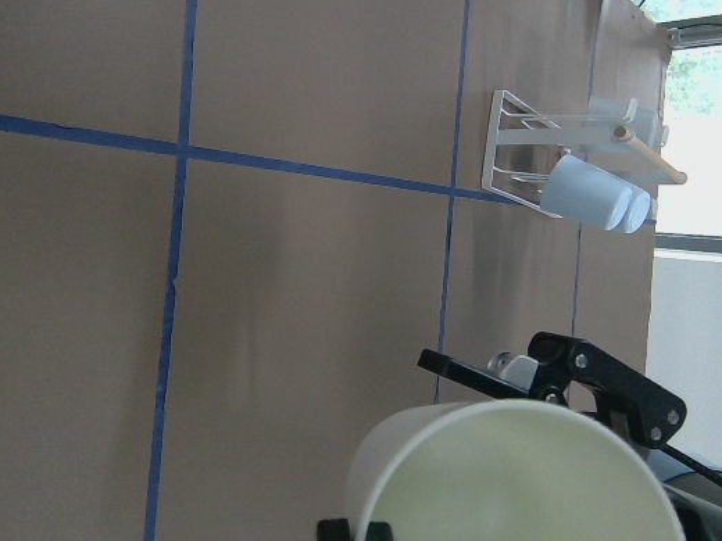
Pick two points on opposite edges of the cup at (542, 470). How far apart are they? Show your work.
Physical span ~ 11.2 cm
Edge pixels: (350, 470), (649, 470)
Span in the image = 649 - 350 = 299 px
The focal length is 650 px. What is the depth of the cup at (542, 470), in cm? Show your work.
Depth = focal length * physical span / span in the image = 650 * 11.2 / 299 = 24.3 cm
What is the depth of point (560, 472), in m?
0.258
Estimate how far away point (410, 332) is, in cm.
73.5
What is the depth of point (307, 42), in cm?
59.7
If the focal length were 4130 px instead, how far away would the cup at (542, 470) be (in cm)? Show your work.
Depth = focal length * physical span / span in the image = 4130 * 11.2 / 299 = 154.7 cm
